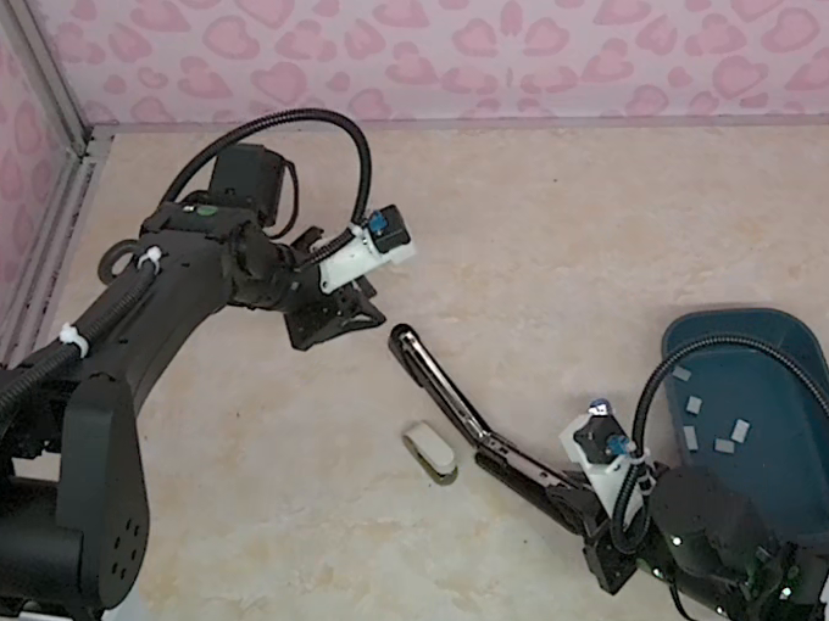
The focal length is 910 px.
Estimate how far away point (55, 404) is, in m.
0.508
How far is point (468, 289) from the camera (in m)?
1.071
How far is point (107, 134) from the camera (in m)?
1.251
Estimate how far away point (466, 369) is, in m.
1.006
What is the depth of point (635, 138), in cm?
122.7
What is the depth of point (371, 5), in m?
1.127
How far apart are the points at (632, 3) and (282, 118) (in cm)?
58.1
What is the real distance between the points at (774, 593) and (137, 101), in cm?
98.4
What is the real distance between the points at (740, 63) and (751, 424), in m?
0.489
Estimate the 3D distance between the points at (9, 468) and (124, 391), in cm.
9.9
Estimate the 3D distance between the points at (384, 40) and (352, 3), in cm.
6.9
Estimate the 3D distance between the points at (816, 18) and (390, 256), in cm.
66.9
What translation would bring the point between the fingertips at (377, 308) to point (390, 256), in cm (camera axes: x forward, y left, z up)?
-9.3, -2.1, 5.7
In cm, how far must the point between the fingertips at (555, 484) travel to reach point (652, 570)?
13.7
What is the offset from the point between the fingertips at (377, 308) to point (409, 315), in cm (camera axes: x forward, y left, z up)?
14.1, -2.3, -2.4
